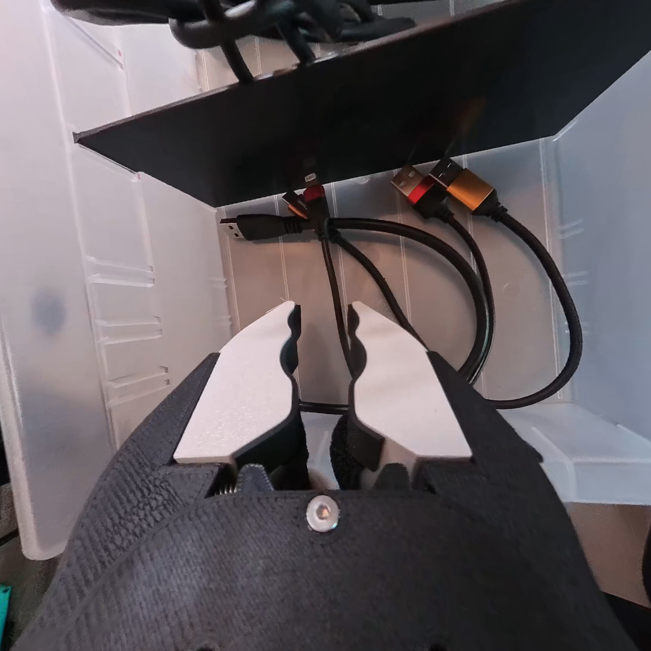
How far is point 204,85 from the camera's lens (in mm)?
167

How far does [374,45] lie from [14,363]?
0.450 feet

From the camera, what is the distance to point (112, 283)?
10.7cm

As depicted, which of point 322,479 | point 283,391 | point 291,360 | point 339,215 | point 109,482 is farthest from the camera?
point 339,215

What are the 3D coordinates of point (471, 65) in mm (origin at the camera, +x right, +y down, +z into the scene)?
(45, -81, 85)

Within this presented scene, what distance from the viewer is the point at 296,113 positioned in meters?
0.098

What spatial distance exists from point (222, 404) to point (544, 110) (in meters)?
0.162

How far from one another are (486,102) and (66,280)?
0.163 metres

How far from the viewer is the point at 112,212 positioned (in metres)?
0.109

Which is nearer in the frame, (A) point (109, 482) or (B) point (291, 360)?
(A) point (109, 482)

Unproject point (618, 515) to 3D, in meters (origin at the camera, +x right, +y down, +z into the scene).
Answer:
(0.148, 0.096, 0.138)

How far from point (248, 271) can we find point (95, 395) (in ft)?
0.322

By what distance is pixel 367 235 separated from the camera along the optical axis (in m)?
0.153

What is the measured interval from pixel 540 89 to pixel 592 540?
0.687 feet

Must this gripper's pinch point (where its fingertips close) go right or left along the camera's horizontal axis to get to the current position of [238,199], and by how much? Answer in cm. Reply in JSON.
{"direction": "left", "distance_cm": 5.0}

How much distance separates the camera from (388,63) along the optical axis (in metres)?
0.082

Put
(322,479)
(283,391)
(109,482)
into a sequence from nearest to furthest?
(109,482)
(283,391)
(322,479)

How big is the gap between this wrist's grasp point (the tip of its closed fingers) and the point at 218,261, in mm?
76

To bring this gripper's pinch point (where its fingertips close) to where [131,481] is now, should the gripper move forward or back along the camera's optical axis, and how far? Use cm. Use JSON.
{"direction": "back", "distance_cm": 8.6}

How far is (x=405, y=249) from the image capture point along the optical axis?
149mm

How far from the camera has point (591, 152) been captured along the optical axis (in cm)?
11.3

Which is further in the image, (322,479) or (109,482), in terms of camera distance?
(322,479)

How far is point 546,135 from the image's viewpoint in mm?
128

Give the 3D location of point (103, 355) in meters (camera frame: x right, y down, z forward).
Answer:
(-0.083, 0.011, 0.102)

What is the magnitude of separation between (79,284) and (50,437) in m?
0.051

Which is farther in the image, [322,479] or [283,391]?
[322,479]

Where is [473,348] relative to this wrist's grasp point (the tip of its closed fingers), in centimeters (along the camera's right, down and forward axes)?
(7.6, 2.1, -0.5)
